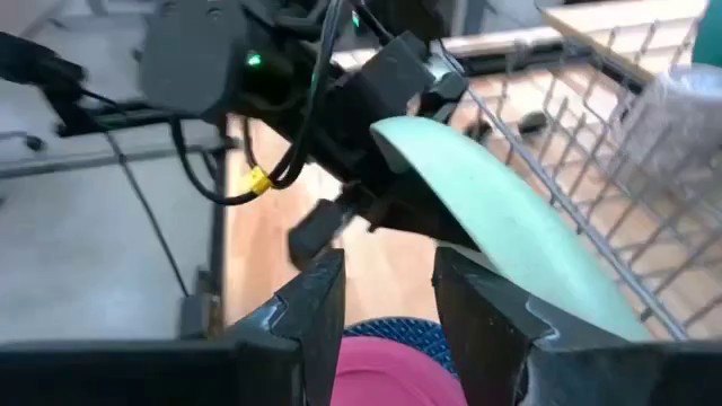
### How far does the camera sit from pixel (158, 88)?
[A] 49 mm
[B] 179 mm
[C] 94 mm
[B]

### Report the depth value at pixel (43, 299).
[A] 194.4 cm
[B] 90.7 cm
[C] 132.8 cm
[C]

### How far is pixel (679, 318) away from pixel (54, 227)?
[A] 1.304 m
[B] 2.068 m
[B]

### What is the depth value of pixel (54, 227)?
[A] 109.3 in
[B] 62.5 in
[B]

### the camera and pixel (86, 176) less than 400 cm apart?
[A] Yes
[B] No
[A]

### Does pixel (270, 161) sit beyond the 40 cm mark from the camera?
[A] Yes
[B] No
[A]

